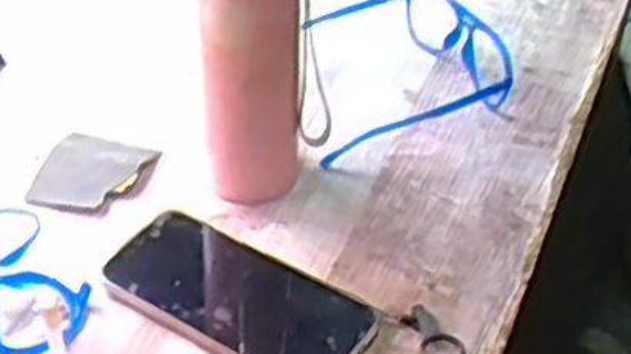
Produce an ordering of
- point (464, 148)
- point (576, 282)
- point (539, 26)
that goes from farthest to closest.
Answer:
point (576, 282)
point (539, 26)
point (464, 148)

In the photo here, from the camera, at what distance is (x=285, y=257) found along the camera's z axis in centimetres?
63.0

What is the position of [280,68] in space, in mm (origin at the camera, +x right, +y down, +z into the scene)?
(-22, -67, 630)

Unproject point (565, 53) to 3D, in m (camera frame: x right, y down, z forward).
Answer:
(0.196, -0.097, 0.829)

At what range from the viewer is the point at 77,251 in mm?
618

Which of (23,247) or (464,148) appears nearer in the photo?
(23,247)

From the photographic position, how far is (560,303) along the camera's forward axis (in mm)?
1570

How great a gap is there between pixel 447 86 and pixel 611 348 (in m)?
0.92

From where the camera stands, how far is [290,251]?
2.087ft

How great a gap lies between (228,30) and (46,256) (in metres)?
0.18

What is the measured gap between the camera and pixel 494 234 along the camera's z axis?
0.67 m

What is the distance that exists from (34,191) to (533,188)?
337 mm

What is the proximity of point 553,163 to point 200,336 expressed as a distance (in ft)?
0.94

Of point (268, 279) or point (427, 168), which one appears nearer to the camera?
point (268, 279)

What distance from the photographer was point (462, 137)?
29.18 inches

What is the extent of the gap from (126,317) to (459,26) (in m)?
0.35

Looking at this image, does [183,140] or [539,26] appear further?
[539,26]

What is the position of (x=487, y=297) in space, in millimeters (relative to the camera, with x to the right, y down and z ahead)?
(103, 73, 620)

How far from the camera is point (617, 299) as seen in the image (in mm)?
1598

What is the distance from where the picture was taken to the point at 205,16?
0.60 metres

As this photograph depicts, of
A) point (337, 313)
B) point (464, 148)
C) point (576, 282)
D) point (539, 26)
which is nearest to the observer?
point (337, 313)

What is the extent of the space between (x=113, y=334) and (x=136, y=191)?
0.13 meters

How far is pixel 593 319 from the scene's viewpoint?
62.45 inches
